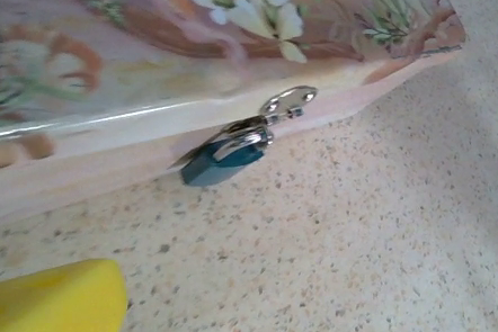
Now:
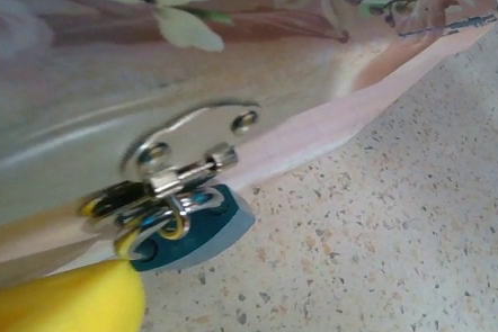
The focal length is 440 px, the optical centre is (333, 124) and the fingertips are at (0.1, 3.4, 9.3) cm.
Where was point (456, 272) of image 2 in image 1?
[417, 193]
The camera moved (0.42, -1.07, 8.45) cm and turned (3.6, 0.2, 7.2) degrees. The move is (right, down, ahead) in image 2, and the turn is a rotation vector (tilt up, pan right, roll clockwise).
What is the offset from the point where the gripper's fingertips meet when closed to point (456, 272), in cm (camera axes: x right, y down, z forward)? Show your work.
Same point in image 1: (417, 193)
Lens distortion: small
Corrected for the turn = (417, 193) rotated by (-3.6, -0.2, -7.2) degrees = (426, 210)
Parallax in y = 210 - 272 = -62 px
Pixels from centre = 210 - 124 = 86 px
Depth = (focal length * move down - pixels from centre * move ahead) / parallax = (440 * (-1.07) - 86 * 8.45) / (-62) = (-470.8 - 726.7) / (-62) = -1197.5 / (-62) = 19.3 cm
Right of the camera = (x - centre x) * depth / focal length = (456 - 333) * 19.3 / 440 = 5.4 cm
Down from the camera = (y - centre y) * depth / focal length = (272 - 124) * 19.3 / 440 = 6.5 cm
From the fingertips = (right, down, depth) - fingertips = (5.4, 6.5, 19.3) - (0.1, 3.4, 9.3) = (5.3, 3.1, 10.0) cm
Between the fingers? no
